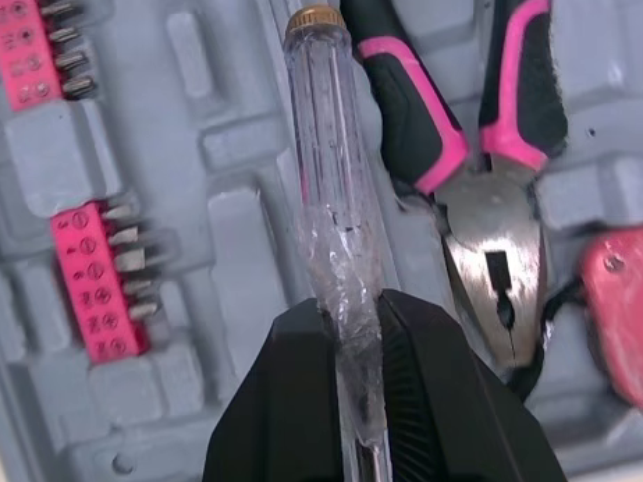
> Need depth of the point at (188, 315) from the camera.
6.5 in.
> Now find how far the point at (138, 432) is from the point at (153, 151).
3.5 in.
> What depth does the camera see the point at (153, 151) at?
6.4 in.
